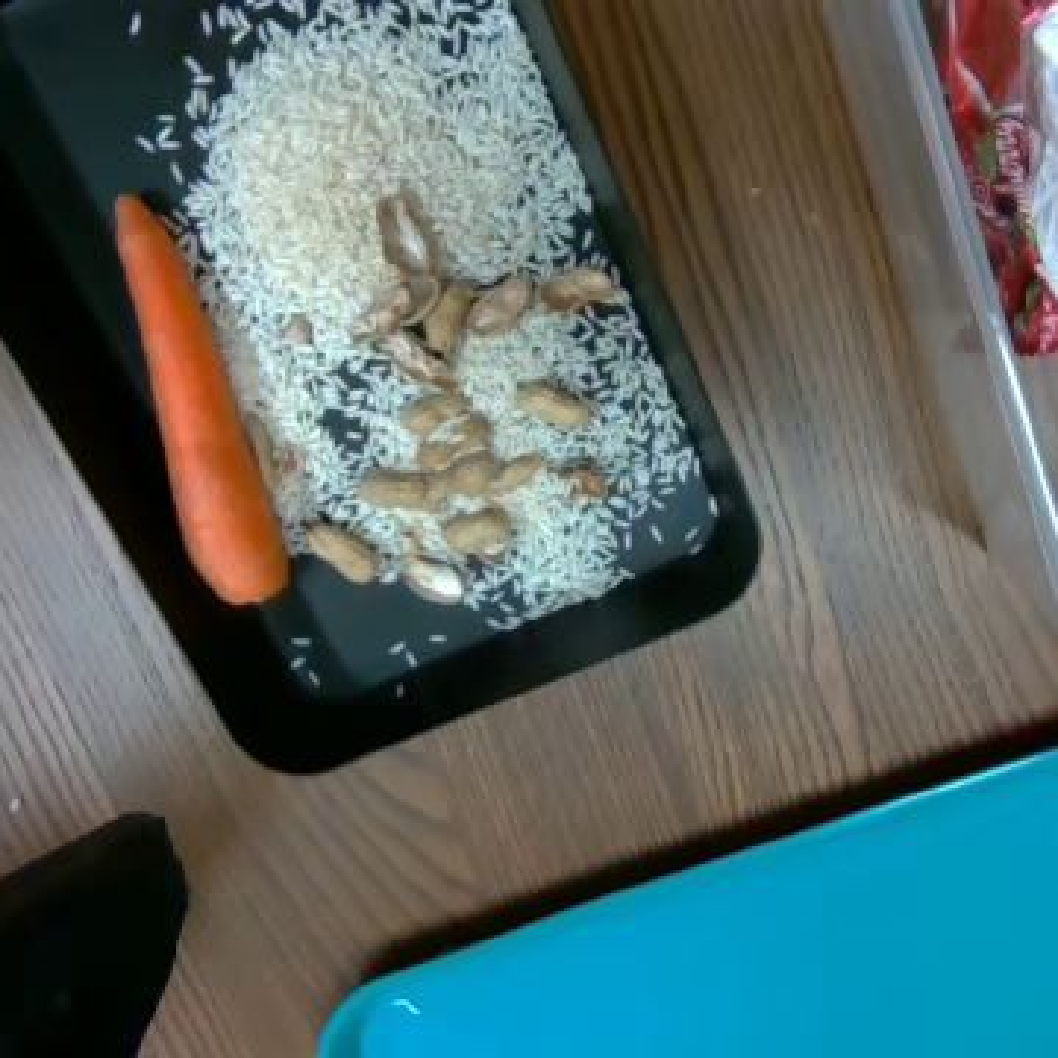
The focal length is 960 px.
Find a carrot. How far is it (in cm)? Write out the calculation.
Pixel: (227, 512)
Edges: (115, 203), (256, 599)
Apparent span = sqrt((256 - 115)^2 + (599 - 203)^2) = 420 px
Physical span: about 13.3 cm
Distance = focal length * physical span / apparent span = 960 * 13.3 / 420 = 30.4 cm
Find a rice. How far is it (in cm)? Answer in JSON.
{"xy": [383, 101], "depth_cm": 29.7}
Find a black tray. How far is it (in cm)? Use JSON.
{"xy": [24, 224], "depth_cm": 30.1}
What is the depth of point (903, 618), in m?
0.353
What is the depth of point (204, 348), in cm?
30.4
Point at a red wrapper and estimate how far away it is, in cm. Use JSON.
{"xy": [983, 136], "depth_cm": 27.1}
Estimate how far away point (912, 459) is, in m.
0.338
